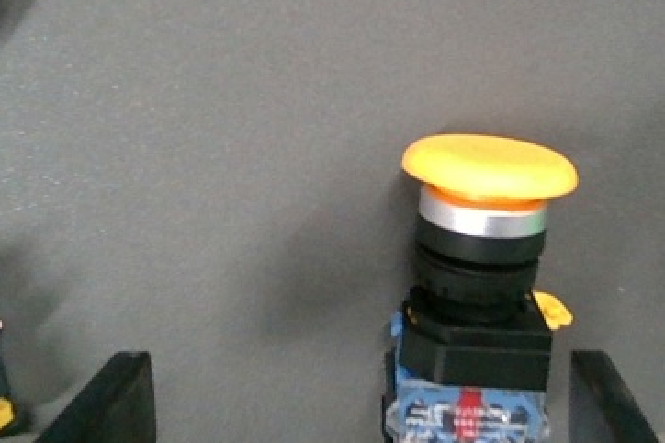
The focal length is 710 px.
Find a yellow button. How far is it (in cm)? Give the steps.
Position in the image: (489, 170)
Endpoints: (402, 160), (578, 180)
Size in pixels = √((578 - 402)² + (180 - 160)²) = 177 px
Actual size ≈ 4.0 cm
Distance = focal length · actual size / size in pixels = 710 · 4.0 / 177 = 16.0 cm
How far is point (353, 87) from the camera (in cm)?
17.6
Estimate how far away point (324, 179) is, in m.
0.178
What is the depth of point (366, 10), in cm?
17.4
